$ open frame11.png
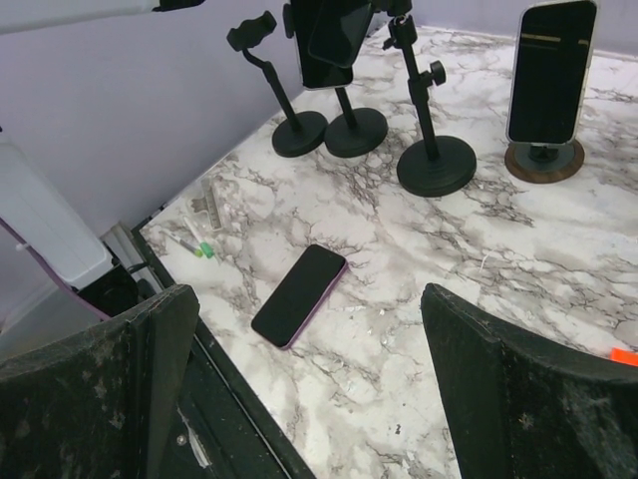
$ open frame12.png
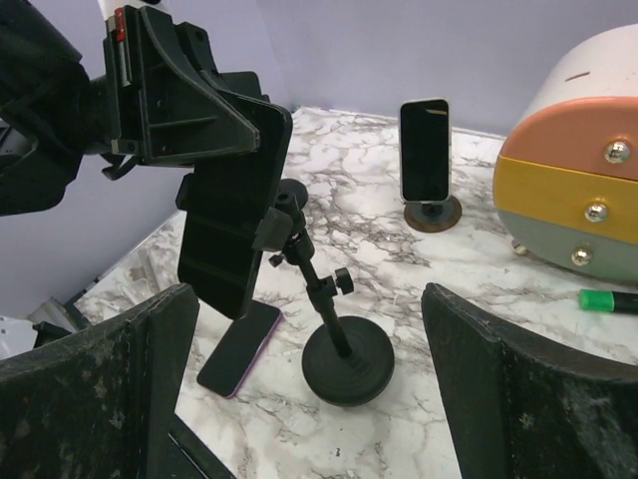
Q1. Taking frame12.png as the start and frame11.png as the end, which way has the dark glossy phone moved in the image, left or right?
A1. left

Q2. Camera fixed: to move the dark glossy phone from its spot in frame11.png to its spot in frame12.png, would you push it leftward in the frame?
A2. no

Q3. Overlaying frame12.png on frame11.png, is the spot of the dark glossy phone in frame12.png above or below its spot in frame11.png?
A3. above

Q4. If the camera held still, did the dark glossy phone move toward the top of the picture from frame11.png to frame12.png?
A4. yes

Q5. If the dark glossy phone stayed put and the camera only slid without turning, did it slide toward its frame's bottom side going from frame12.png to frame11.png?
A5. no

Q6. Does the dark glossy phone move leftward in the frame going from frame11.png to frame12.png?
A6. no

